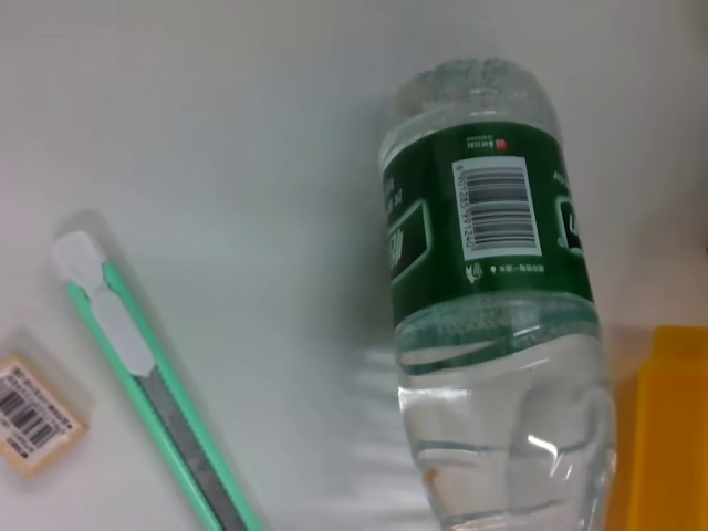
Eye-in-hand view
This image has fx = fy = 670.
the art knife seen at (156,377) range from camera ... 0.212m
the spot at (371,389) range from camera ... 0.246m
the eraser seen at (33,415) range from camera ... 0.196m
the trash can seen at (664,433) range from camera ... 0.241m
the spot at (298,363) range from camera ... 0.236m
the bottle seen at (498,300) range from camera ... 0.174m
